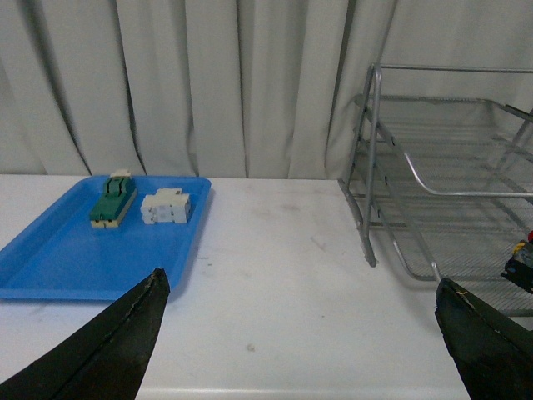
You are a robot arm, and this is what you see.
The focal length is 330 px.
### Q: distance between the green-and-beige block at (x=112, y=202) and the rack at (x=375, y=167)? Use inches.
The distance separating the green-and-beige block at (x=112, y=202) and the rack at (x=375, y=167) is roughly 17.7in.

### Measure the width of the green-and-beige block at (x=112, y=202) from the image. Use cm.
Side to side, the width of the green-and-beige block at (x=112, y=202) is about 5.4cm.

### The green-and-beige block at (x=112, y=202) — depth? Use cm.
In this image, the depth of the green-and-beige block at (x=112, y=202) is roughly 58.6cm.

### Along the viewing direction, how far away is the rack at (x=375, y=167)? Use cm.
Relative to the camera, the rack at (x=375, y=167) sits at a depth of 51.2cm.

